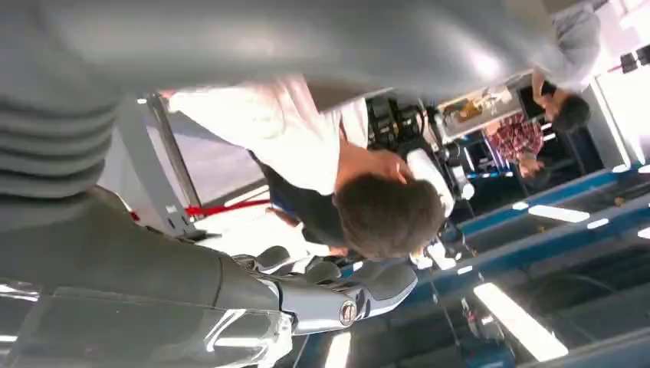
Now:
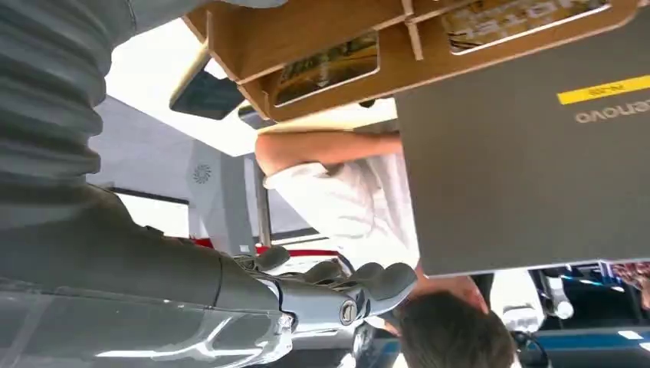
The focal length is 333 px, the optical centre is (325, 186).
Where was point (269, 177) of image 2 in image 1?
[171, 101]
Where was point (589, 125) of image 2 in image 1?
out of view
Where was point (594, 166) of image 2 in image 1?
out of view
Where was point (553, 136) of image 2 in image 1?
out of view
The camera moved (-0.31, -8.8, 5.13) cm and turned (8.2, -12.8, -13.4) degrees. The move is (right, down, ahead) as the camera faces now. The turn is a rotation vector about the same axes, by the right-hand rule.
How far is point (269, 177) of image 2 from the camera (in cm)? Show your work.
In image 1: (171, 101)
Lens distortion: small
With the camera's turn undone = (171, 101) rotated by (-8.2, 12.8, 13.4) degrees = (273, 132)
Parallax in y = 132 - 177 = -45 px
Pixels from centre = 132 - 186 = -54 px
Depth = (focal length × move down - pixels from centre × move ahead) / parallax = (333 × (-8.8) - (-54) × 5.13) / (-45) = (-2930.4 - (-277.02)) / (-45) = -2653.38 / (-45) = 59.0 cm
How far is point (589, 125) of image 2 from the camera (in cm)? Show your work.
In image 1: out of view, so can't triangulate
Depth by eye ≈ 26.9 cm
